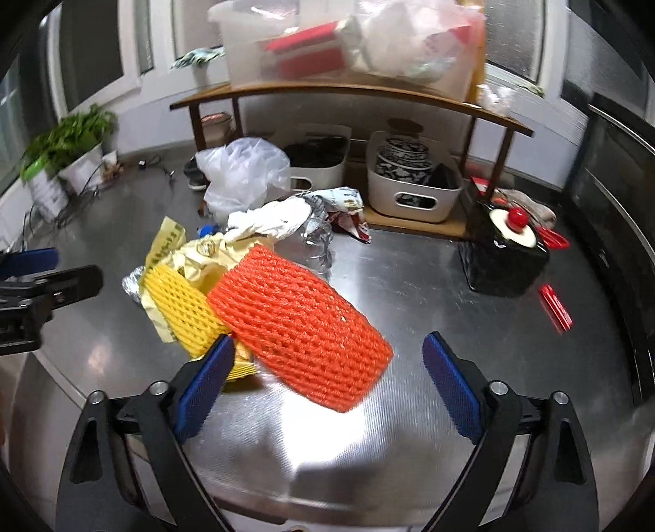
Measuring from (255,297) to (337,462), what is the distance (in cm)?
15.0

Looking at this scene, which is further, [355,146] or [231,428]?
[355,146]

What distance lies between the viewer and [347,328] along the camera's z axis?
0.597 ft

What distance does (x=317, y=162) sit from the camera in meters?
0.406

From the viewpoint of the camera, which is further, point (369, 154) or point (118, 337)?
point (369, 154)

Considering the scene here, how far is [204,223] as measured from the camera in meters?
0.357

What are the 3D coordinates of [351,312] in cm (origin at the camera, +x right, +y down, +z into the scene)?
(1.9, 3.3, 19.0)

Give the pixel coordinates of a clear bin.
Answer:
(287,45)

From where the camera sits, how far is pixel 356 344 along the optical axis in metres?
0.180

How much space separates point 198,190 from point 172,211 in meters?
0.071

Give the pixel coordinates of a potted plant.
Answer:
(70, 143)

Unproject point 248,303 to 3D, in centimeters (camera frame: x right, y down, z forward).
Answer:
(-5.8, 2.5, 18.0)

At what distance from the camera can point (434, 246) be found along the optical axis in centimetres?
32.5

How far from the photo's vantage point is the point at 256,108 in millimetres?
444

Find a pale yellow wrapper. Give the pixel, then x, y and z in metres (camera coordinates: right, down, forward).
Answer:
(205,254), at (-0.109, -0.014, 0.208)

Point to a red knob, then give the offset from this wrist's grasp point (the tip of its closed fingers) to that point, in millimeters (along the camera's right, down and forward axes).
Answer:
(517, 219), offset (219, -95, 96)

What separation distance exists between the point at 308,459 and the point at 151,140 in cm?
78.4

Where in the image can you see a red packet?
(555, 307)

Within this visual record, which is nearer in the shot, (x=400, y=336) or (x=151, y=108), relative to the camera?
(x=400, y=336)

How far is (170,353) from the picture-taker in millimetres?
217

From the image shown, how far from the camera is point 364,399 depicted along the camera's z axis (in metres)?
0.197

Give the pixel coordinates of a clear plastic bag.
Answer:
(242,172)

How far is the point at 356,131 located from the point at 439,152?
179 millimetres
